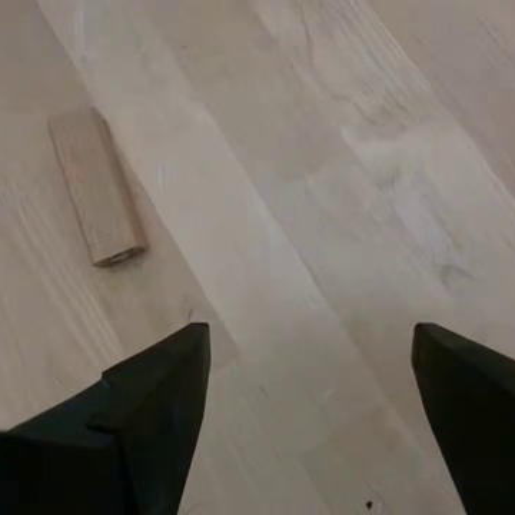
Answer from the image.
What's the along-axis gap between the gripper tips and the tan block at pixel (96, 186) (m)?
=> Approximately 0.123 m.
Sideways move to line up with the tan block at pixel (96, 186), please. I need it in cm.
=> 9.5 cm to the left.
